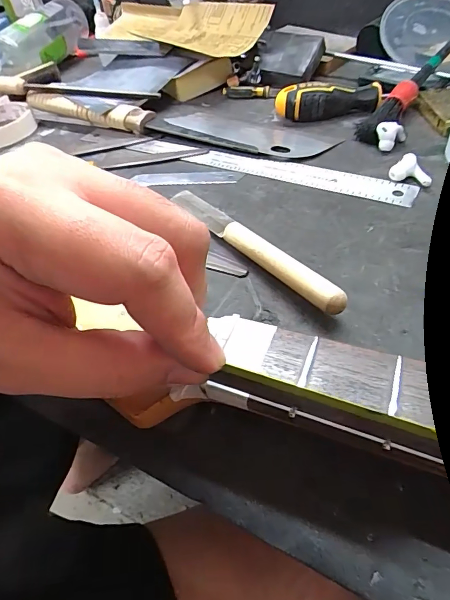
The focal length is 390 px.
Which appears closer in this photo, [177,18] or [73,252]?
[73,252]

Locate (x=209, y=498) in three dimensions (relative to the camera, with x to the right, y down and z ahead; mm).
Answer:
(-7, 82, 163)

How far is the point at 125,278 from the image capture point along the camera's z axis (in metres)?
0.11

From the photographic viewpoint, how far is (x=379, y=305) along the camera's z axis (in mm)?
219

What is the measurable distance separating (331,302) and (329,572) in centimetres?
11.3

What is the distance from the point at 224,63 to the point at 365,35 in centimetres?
17.4

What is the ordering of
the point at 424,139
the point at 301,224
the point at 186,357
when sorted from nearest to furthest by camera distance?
the point at 186,357, the point at 301,224, the point at 424,139

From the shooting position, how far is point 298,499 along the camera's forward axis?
156 mm

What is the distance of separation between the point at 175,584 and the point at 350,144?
1.241 ft

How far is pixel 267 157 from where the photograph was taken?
340 millimetres

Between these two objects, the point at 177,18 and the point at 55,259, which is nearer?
the point at 55,259

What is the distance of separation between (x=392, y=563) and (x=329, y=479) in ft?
0.11

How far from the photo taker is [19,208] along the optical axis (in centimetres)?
10.4

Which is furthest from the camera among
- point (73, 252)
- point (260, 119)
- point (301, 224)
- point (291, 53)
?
point (291, 53)

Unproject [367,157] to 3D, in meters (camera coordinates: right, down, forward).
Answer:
(0.119, -0.119, 0.330)

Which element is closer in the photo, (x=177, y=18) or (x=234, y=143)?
(x=234, y=143)

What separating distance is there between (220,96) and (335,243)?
0.28 meters

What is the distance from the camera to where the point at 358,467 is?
161mm

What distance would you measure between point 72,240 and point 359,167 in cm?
27.7

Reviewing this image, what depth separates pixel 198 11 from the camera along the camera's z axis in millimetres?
484

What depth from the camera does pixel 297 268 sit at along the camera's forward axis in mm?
220

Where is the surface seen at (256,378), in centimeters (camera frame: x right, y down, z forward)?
(1.1, 2.9, 14.5)

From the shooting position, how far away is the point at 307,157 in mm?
333
